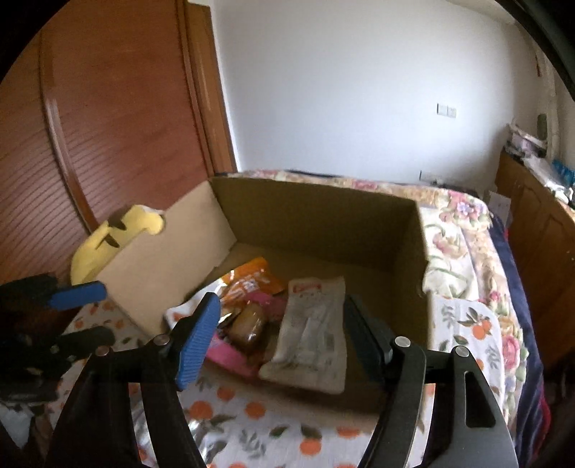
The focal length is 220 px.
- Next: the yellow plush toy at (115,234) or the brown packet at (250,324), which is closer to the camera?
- the brown packet
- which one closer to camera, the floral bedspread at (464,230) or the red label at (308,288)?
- the red label
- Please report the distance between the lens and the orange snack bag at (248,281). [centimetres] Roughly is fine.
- approx. 30 cm
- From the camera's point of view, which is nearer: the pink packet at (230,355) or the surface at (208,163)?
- the pink packet at (230,355)
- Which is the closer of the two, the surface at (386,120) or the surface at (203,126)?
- the surface at (203,126)
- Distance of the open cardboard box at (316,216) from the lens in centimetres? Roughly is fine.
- approx. 29 cm
